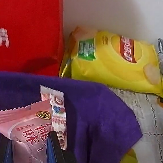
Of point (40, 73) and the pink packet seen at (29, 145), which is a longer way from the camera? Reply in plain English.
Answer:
Between point (40, 73) and the pink packet seen at (29, 145), the object deeper in the scene is point (40, 73).
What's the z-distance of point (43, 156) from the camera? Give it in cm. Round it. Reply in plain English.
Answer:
The image puts point (43, 156) at a depth of 10 cm.
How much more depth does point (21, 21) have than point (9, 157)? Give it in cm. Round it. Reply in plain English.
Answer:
Depth-wise, point (21, 21) exceeds point (9, 157) by 10 cm.
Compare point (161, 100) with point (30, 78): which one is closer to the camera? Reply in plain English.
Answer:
Between point (161, 100) and point (30, 78), the one more in the foreground is point (30, 78).
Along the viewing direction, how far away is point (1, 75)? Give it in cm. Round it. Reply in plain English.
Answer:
The distance from the camera to point (1, 75) comes out to 23 cm.
